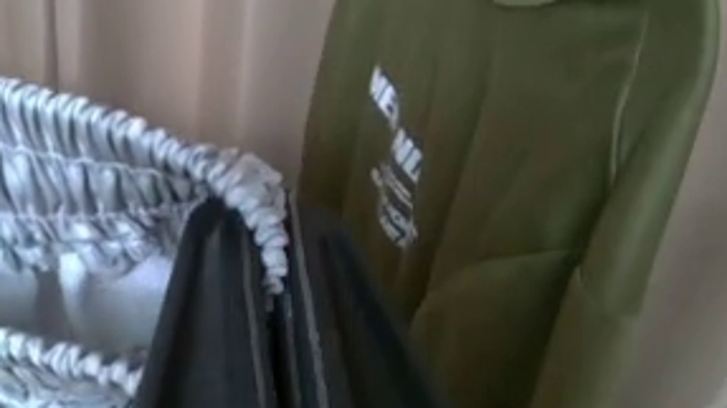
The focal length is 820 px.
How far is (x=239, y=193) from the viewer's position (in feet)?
0.376

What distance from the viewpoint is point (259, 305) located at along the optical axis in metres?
0.099

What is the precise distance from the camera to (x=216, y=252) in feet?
0.336

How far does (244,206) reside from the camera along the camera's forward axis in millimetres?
112

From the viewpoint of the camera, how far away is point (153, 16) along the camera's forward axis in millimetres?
639

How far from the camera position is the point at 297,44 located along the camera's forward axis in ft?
2.074

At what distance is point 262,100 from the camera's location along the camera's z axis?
66.1 cm
